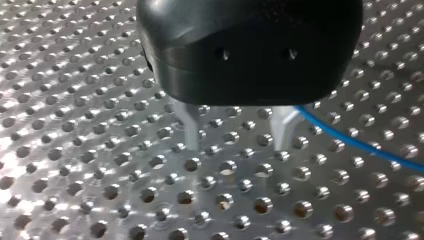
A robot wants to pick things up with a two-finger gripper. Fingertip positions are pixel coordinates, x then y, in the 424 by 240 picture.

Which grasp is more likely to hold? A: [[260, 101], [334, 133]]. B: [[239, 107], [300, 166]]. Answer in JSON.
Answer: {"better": "A", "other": "slips"}

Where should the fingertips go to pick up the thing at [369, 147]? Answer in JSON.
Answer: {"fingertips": [[300, 164], [307, 97]]}

